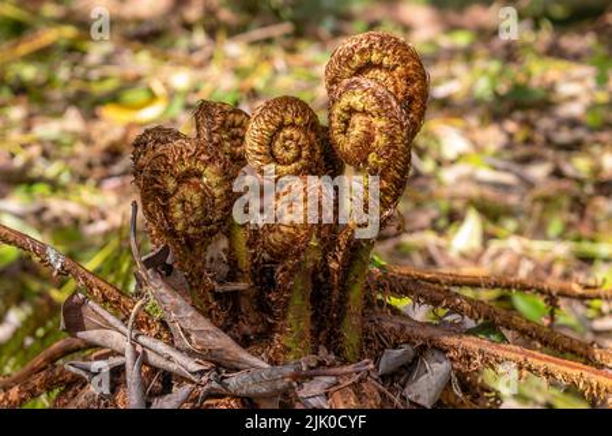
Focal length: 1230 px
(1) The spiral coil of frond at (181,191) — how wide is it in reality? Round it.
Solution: 0.04 metres
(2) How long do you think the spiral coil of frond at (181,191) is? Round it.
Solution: 0.06 metres
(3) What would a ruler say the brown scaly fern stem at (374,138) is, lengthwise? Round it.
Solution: 0.15 metres
